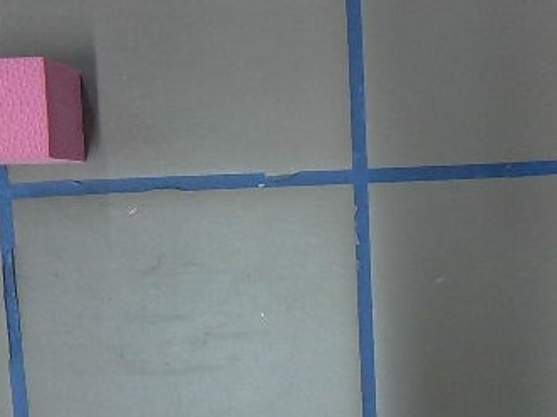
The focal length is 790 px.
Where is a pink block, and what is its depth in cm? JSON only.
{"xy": [14, 111], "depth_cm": 46.2}
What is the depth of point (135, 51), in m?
0.52
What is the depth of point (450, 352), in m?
0.54
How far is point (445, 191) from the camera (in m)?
0.53
